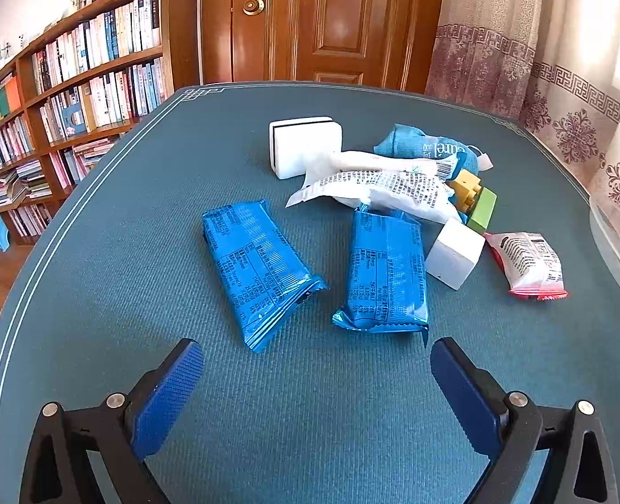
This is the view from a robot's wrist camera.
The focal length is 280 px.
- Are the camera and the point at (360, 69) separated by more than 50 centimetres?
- Yes
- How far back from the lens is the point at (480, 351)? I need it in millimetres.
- 137 millimetres
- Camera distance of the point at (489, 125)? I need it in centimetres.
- 42.0 centimetres
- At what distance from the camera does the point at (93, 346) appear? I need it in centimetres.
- 12.6 centimetres
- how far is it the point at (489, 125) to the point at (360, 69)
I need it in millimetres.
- 620 millimetres
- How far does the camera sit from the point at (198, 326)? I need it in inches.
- 5.7 inches
